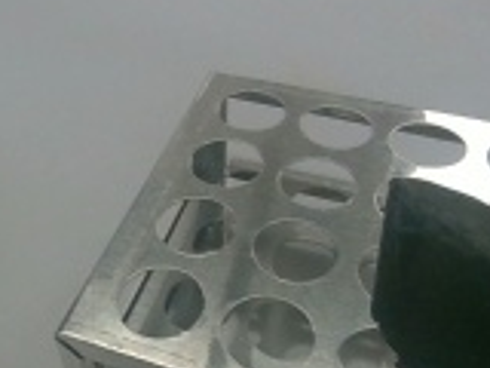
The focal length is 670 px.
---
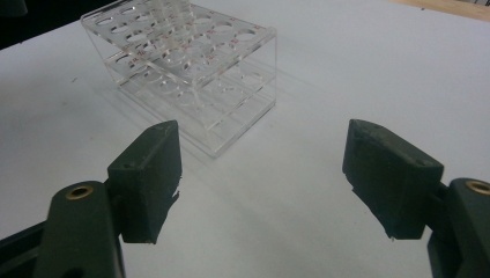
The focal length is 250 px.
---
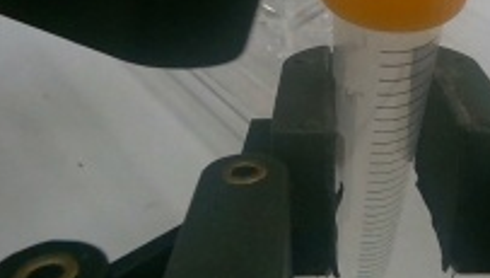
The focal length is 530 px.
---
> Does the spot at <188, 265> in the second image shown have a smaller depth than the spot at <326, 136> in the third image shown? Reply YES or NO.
NO
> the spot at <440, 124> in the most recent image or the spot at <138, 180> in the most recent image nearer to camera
the spot at <440, 124> in the most recent image
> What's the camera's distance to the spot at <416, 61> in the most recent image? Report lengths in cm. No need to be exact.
about 7 centimetres
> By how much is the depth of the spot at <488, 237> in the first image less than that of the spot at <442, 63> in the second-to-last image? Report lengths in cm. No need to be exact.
17 centimetres
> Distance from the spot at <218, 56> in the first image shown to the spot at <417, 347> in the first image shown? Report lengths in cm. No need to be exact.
about 27 centimetres
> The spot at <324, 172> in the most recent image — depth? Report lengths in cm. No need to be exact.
about 7 centimetres
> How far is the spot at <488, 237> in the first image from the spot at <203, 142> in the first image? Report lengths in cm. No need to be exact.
about 10 centimetres
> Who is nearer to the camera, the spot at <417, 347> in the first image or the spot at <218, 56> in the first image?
the spot at <417, 347> in the first image
